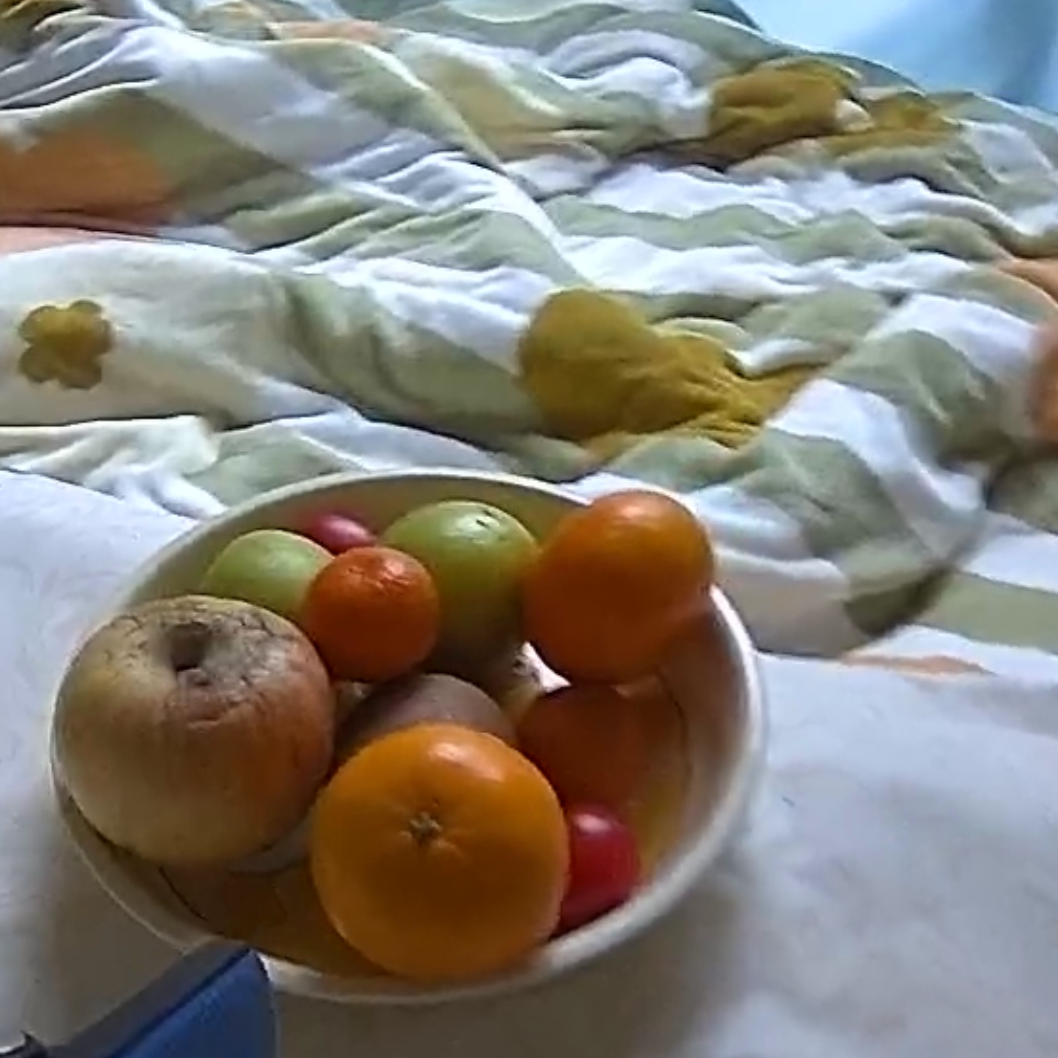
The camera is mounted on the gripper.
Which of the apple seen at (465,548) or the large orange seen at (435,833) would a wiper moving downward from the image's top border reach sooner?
the apple
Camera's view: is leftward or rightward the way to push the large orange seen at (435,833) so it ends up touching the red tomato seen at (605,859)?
rightward
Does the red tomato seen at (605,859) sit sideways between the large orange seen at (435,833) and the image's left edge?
no
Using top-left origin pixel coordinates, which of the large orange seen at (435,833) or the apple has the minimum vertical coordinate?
the apple
